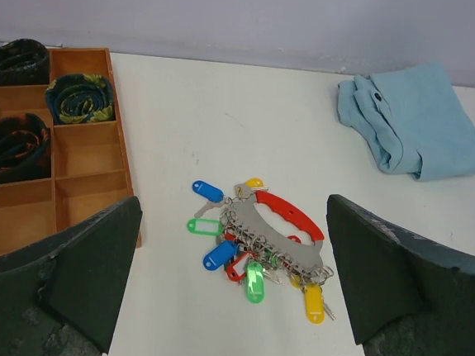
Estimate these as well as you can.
Of the gripper's left or right sides in the wrist camera view, which one lacks the red handle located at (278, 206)?
A) left
B) right
A) left
If the yellow key located at (311, 291) were nudged toward the picture's centre line, which way would it travel, right or left?
A) right
B) left
B) left
